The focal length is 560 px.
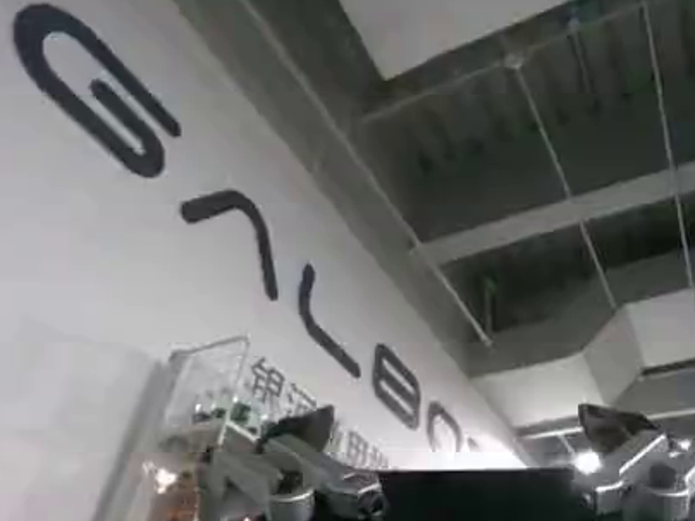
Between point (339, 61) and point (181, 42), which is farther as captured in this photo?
point (339, 61)

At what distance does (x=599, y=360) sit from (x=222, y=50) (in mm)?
1583

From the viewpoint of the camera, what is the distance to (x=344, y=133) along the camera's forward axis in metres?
1.557

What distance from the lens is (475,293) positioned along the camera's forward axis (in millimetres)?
2151

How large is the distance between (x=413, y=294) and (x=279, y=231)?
0.648m

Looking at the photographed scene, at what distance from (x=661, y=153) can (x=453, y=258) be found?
0.751 metres

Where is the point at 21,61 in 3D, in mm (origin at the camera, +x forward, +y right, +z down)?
(782, -421, -260)

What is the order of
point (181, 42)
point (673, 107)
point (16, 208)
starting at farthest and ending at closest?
1. point (673, 107)
2. point (181, 42)
3. point (16, 208)

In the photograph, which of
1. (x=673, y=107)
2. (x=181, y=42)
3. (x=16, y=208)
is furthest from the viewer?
(x=673, y=107)

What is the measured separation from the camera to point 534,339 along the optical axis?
1996 millimetres

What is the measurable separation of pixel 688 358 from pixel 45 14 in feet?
7.477

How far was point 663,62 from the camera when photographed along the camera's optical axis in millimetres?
1546

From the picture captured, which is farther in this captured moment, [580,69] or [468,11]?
[580,69]

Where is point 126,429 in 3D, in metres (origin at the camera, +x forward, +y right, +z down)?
(0.741, -0.279, 0.216)

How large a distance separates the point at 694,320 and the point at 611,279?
33.6cm

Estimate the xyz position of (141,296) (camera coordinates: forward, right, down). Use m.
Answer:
(0.829, -0.288, 0.052)

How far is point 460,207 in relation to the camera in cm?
181.8

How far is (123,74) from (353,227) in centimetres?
69.3

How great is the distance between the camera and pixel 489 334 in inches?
82.88

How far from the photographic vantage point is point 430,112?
68.83 inches

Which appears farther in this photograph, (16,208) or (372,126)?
(372,126)

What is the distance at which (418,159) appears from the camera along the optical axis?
6.239 ft

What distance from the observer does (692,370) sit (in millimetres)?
2114
